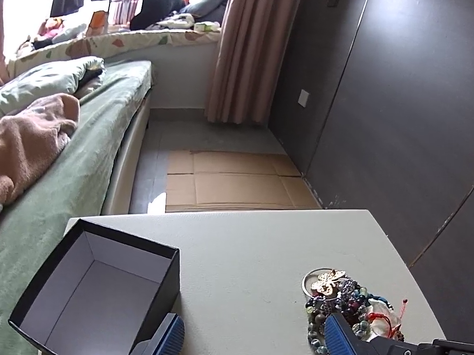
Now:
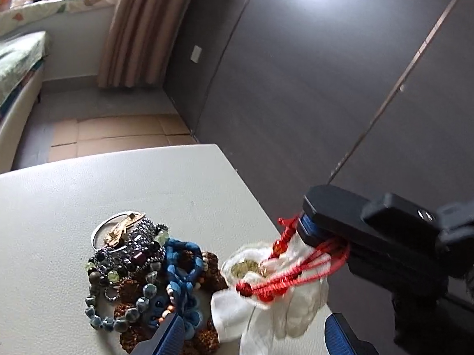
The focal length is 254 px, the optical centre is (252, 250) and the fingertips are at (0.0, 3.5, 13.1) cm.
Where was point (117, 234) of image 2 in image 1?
[328, 286]
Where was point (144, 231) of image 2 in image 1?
[351, 286]
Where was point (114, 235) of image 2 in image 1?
[326, 287]
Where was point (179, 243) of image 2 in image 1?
[374, 296]
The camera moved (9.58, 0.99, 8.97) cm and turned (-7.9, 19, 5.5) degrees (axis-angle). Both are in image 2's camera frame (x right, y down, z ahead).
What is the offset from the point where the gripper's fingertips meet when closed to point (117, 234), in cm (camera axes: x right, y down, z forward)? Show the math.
In image 1: (328, 286)
Lens distortion: too large to triangulate
Depth ≈ 17.3 cm
Right of the camera ≈ -10.3 cm
Down from the camera ≈ -1.2 cm
From the fingertips = (right, down, depth) - fingertips = (-10.3, -1.2, 17.3) - (0.0, 3.5, 13.1) = (-10.3, -4.7, 4.2) cm
Between the fingers? no
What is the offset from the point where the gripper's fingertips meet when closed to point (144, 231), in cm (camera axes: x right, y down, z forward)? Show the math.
In image 1: (351, 286)
Lens distortion: too large to triangulate
Depth ≈ 17.4 cm
Right of the camera ≈ -8.0 cm
Down from the camera ≈ -1.4 cm
From the fingertips = (right, down, depth) - fingertips = (-8.0, -1.4, 17.4) - (0.0, 3.5, 13.1) = (-8.0, -4.9, 4.3) cm
Between the fingers? no
